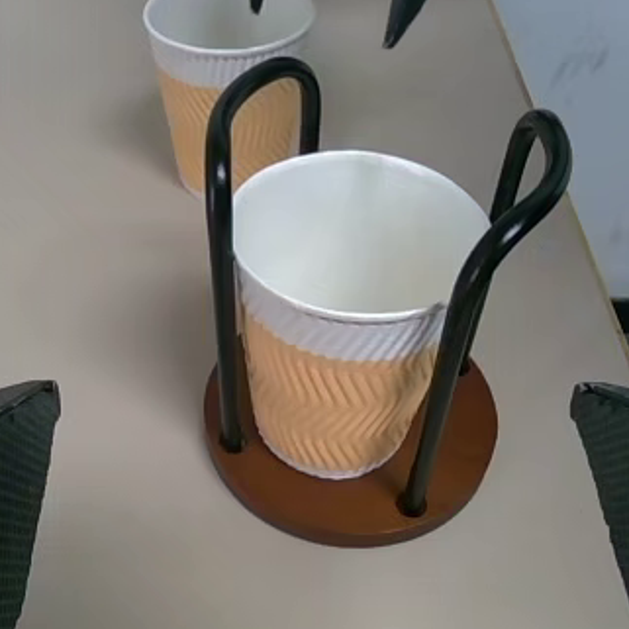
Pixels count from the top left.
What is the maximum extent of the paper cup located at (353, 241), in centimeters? about 10.0 centimetres
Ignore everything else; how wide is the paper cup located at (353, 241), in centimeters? about 5.6 centimetres
